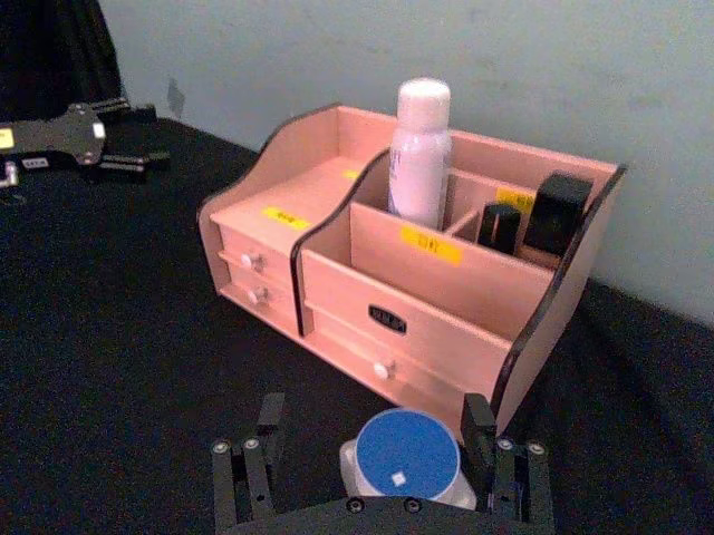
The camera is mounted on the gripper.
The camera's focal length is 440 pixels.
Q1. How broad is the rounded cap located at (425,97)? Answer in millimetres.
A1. 33

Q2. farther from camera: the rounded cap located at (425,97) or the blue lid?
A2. rounded cap

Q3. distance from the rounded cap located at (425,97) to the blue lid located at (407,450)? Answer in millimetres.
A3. 215

